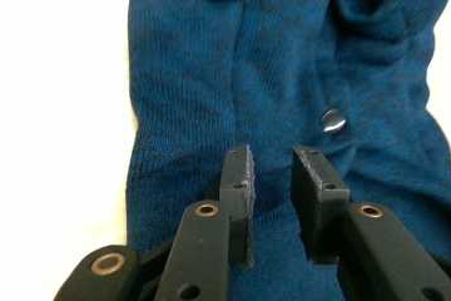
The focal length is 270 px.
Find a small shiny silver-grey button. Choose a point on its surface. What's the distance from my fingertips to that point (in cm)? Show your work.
Where the fingertips would meet: pixel (271, 168), depth ≈ 11.4 cm
Small shiny silver-grey button: pixel (332, 119), depth ≈ 15.0 cm
Forward = object depth − fingertip depth = 15.0 − 11.4 = 3.6 cm
Right of the fingertips ≈ 3.7 cm
Down from the fingertips ≈ -2.4 cm
Total distance = √(forward² + right² + down²) = √(3.6² + 3.7² + (-2.4)²) = 5.7 cm
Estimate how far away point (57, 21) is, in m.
0.119
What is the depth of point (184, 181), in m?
0.097
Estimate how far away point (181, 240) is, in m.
0.060
